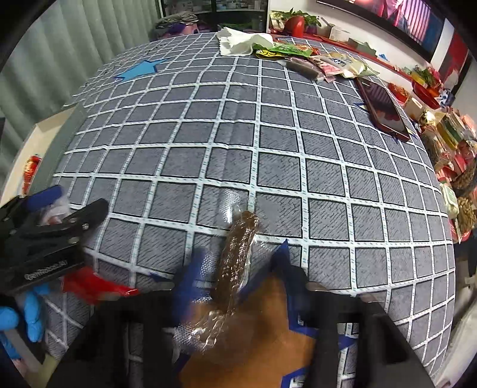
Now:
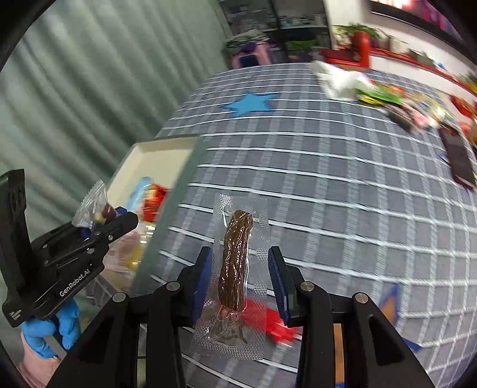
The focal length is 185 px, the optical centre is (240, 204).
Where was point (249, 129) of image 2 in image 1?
[127, 91]
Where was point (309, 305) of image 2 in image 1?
on the gripper
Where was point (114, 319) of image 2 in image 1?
on the gripper
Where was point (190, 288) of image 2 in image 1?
on the gripper
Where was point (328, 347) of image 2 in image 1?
on the gripper
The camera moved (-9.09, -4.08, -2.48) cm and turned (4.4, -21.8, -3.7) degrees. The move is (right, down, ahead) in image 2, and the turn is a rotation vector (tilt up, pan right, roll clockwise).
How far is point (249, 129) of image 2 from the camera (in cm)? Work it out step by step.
Same point in image 1: (127, 91)
Lens distortion: too large to triangulate
Estimated depth ~ 30.3 cm
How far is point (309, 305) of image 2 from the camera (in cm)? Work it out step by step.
Same point in image 1: it moves with the camera, so can't triangulate
Estimated depth ~ 6.4 cm
